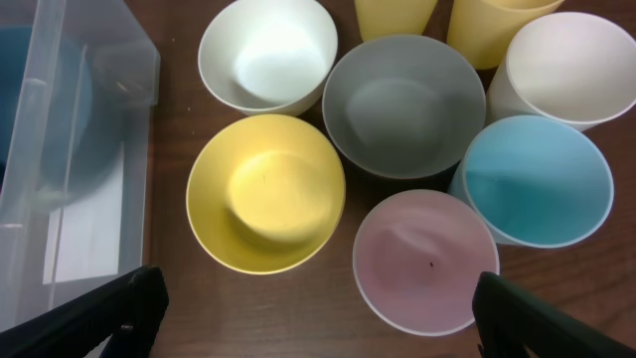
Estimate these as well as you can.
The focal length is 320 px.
**A person stands across from the camera looking straight at it. To that person, is the pink cup at (425, 262) on the right or left side of the teal cup at (537, 179)?**
right

**Scanning this image left to right, as in English, would you reach the pink cup at (425, 262) before or after the centre?**
after

**Suppose the gripper picks items starting from the bottom of the frame and working up. Which of the pink cup at (425, 262) or the teal cup at (537, 179) does it pick second?**
the teal cup

**Would you disagree or agree that, from the camera's view, the teal cup at (537, 179) is not on the gripper's right?**
disagree

